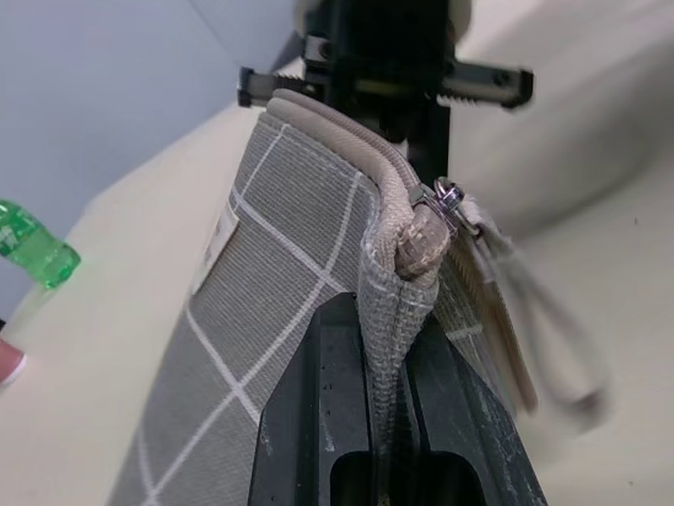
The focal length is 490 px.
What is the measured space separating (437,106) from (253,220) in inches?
3.20

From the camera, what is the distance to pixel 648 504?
0.129 metres

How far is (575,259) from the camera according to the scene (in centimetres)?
19.5

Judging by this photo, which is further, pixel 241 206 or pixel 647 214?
pixel 647 214

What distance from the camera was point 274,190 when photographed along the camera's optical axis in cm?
13.3

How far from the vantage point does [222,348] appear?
0.480ft

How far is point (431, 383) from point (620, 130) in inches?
8.51

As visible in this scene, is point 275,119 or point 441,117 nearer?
point 275,119

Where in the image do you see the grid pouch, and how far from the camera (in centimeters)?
(282, 253), 12.8 centimeters

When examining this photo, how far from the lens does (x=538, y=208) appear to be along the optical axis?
224mm

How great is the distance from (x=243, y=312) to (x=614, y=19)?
0.970 feet

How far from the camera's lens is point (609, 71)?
266 millimetres

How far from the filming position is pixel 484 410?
65 mm

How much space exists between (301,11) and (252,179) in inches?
2.72

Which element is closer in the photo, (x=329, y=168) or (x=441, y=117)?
(x=329, y=168)

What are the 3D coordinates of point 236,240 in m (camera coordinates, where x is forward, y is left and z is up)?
(0.145, 0.030, 0.004)

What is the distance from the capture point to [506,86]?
0.595 feet

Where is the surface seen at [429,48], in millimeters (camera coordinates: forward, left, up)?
(159, -30, 66)
